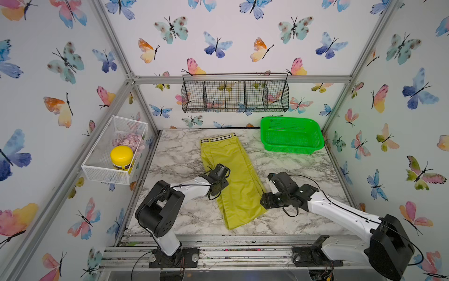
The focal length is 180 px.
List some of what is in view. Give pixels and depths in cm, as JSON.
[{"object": "pink item in basket", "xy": [134, 141], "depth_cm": 70.1}, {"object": "yellow lidded jar", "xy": [121, 156], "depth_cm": 64.3}]
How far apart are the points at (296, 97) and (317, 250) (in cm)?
82.1
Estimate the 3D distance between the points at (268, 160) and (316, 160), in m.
0.29
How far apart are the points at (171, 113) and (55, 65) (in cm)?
60.8
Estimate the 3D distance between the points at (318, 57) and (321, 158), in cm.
57.2
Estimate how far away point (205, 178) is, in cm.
68.5
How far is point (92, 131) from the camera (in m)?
0.69
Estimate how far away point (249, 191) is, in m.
0.93
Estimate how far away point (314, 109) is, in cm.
114.3
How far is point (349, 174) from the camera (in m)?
1.02
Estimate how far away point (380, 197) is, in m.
0.79
